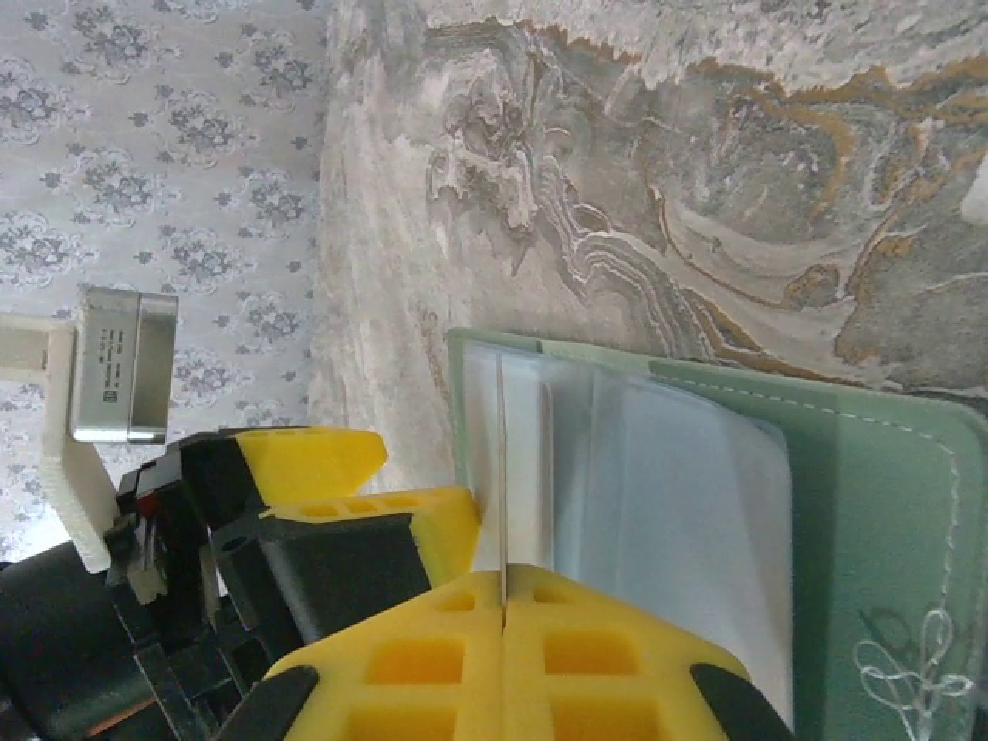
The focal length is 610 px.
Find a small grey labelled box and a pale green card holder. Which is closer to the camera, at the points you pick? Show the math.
Small grey labelled box: pixel (125, 346), depth ≈ 16.6 cm
Pale green card holder: pixel (889, 485), depth ≈ 8.0 cm
Compare the depths: 8.0 < 16.6
Answer: pale green card holder
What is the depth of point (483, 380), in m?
0.187
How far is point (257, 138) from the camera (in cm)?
53.9
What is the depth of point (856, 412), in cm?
8.5
